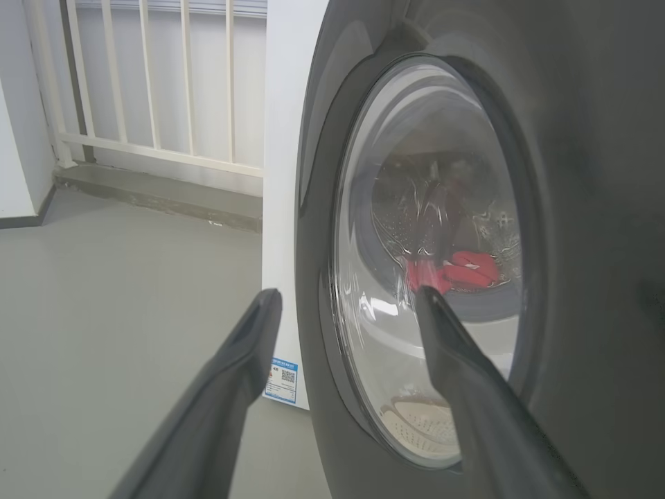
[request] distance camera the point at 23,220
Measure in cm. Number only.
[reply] 132.1
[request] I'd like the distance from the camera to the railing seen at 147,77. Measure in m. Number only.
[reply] 1.331
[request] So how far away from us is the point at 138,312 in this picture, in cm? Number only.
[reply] 91.9
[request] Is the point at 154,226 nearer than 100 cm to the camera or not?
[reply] no
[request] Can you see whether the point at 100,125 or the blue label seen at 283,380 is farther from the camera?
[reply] point at 100,125
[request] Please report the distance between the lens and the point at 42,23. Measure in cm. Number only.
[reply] 130.2
